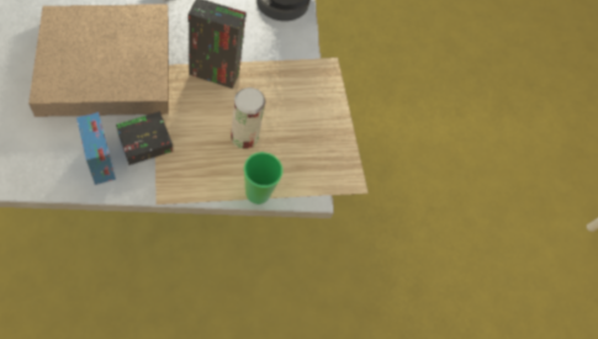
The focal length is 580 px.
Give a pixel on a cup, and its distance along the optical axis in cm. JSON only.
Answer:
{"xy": [262, 174], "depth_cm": 102.9}

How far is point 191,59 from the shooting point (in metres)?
1.085

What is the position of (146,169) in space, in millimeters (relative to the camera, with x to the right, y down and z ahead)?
(-279, 1, 1029)

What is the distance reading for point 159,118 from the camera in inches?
41.03

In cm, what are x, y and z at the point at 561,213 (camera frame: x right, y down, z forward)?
(90.7, 14.9, 219.9)

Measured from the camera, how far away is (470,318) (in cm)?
197.2

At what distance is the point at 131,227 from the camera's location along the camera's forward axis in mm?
1910

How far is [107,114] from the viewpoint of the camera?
41.65 inches

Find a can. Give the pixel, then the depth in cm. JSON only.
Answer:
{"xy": [247, 117], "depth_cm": 97.4}

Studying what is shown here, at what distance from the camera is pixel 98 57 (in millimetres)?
1061

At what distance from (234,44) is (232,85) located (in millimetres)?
126

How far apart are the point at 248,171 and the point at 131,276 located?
1.015m

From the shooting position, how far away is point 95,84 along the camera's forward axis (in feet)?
3.391

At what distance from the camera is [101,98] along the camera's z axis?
3.356 feet

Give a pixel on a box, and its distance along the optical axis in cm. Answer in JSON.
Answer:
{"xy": [101, 61], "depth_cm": 105.9}
